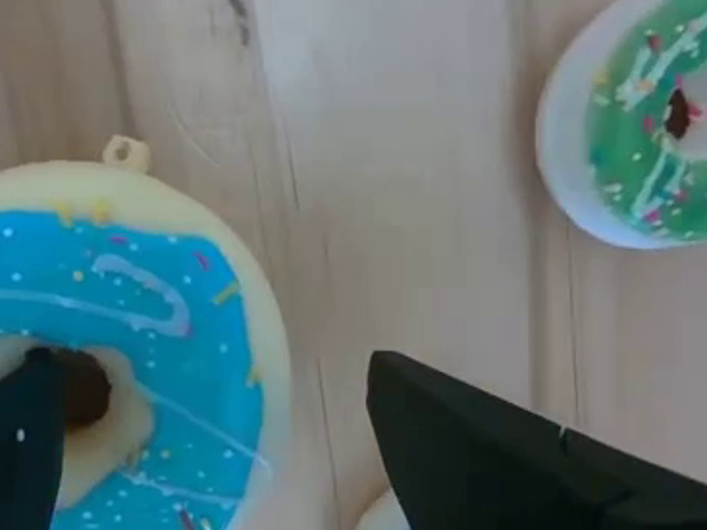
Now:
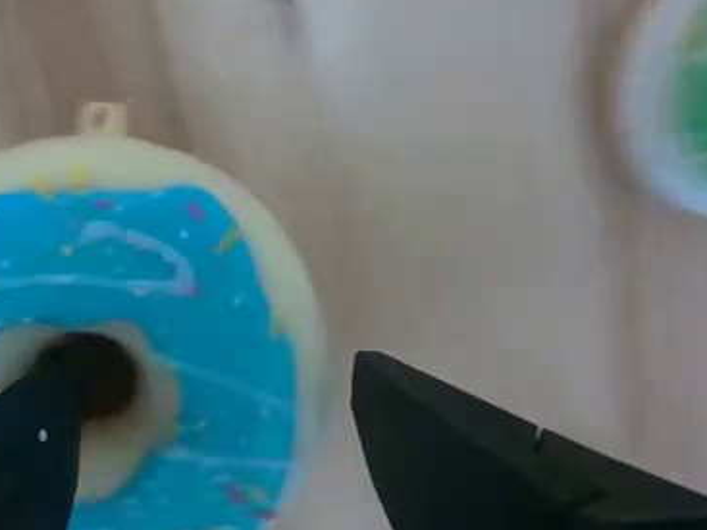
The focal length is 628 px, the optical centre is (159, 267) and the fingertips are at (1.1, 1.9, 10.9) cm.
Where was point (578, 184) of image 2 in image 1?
[502, 206]
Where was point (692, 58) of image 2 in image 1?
[600, 99]
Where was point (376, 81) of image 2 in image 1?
[321, 98]
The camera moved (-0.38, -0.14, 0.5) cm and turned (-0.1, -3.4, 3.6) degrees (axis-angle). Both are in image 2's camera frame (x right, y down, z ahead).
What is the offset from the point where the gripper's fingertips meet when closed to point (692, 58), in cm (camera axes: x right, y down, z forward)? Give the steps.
Match in image 1: (600, 99)
Lens distortion: small
Without the rotation = (600, 99) rotated by (0.1, 3.4, -3.6) degrees = (646, 60)
Disparity in x = 646 - 692 = -46 px
Pixels from centre = 646 - 159 = 487 px
Depth = (focal length × move right - pixels from centre × move ahead) / disparity = (628 × (-0.38) - 487 × 0.5) / (-46) = (-238.64 - 243.5) / (-46) = -482.14 / (-46) = 10.5 cm
Right of the camera = (x - centre x) × depth / focal length = (692 - 159) × 10.5 / 628 = 8.9 cm
Down from the camera = (y - centre y) × depth / focal length = (58 - 267) × 10.5 / 628 = -3.5 cm
From the fingertips = (right, down, depth) - fingertips = (8.9, -3.5, 10.5) - (1.1, 1.9, 10.9) = (7.8, -5.4, -0.4) cm
Between the fingers? no
